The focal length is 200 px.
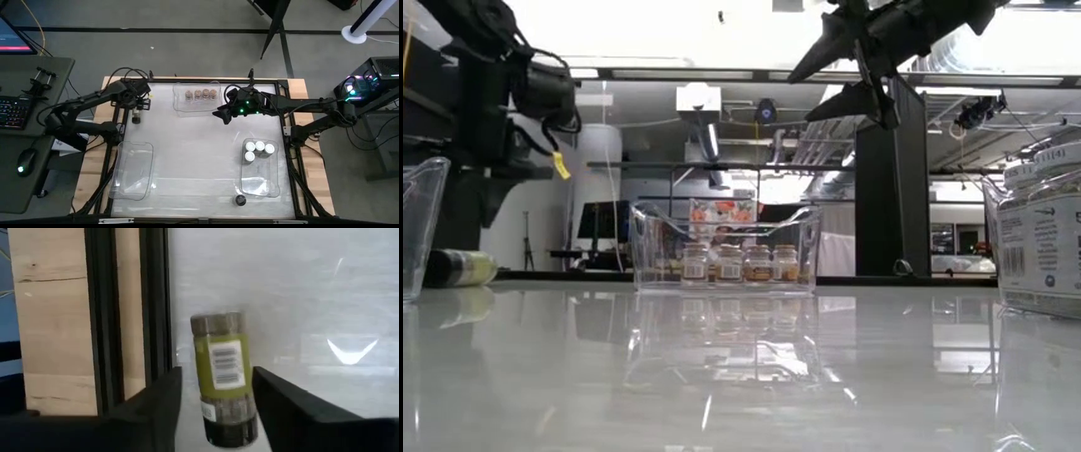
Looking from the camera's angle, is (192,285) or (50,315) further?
(50,315)

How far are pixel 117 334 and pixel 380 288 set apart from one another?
22.9cm

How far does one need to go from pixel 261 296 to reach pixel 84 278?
0.551 ft

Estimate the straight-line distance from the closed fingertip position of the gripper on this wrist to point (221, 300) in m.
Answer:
0.095

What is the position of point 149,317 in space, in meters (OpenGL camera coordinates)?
(-0.047, 0.023, -0.185)

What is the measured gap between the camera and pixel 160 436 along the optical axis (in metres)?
0.066

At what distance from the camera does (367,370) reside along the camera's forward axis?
0.551ft

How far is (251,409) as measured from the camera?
0.459 feet

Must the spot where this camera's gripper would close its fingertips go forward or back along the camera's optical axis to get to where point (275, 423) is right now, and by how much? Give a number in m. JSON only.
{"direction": "back", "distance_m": 0.030}

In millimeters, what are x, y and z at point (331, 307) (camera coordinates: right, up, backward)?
(110, 29, -168)

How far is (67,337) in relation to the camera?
208mm

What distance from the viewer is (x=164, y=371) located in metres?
0.191

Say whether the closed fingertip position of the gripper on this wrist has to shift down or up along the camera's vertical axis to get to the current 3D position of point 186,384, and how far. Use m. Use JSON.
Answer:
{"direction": "down", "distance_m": 0.024}

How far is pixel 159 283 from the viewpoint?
7.20 inches

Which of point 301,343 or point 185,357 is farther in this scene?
point 185,357

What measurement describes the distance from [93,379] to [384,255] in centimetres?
27.6

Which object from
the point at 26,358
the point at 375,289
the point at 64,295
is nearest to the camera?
the point at 375,289

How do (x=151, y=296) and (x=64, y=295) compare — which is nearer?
(x=151, y=296)

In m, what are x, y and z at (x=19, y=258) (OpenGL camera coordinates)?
(-0.198, 0.091, -0.220)

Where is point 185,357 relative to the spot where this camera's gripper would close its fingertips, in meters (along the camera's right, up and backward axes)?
(-0.025, 0.003, -0.089)

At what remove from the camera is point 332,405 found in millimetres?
66

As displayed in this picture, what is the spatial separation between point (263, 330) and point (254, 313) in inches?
0.69

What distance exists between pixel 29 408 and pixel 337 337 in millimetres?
336

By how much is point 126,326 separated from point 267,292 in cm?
13.4

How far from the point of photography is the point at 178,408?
93 mm

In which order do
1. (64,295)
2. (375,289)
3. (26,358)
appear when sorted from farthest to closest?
1. (26,358)
2. (64,295)
3. (375,289)

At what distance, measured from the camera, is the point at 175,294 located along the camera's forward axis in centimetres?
19.3
